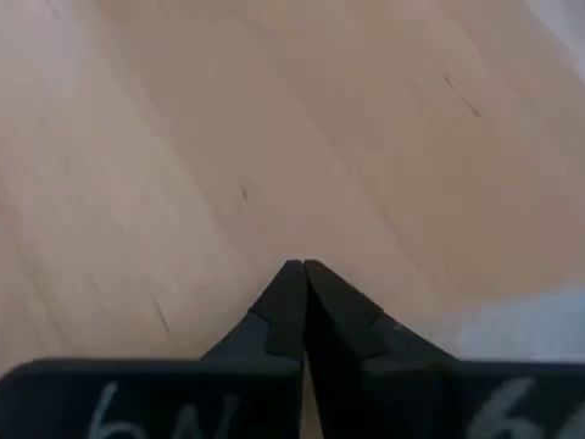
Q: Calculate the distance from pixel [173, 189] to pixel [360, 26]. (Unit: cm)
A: 11.3 centimetres
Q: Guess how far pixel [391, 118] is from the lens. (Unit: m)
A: 0.155 metres
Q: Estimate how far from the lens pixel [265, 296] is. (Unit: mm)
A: 86 millimetres
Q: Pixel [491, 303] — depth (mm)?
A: 133 millimetres
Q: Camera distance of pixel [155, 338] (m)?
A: 0.099 metres
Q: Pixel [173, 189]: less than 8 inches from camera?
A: Yep
